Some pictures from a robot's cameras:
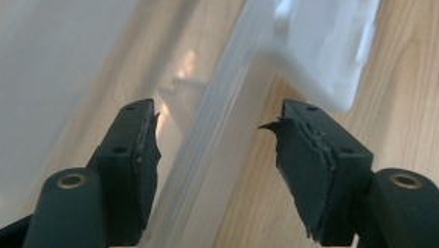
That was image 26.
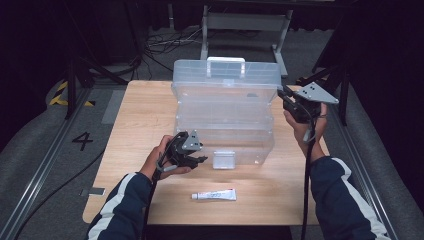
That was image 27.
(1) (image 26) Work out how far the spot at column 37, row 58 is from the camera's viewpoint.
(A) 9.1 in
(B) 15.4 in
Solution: A
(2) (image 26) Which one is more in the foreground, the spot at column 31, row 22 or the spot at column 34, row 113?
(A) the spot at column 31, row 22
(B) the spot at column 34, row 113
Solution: B
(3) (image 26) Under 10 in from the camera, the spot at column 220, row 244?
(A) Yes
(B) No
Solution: A
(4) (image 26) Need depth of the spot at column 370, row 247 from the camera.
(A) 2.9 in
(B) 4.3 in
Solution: A
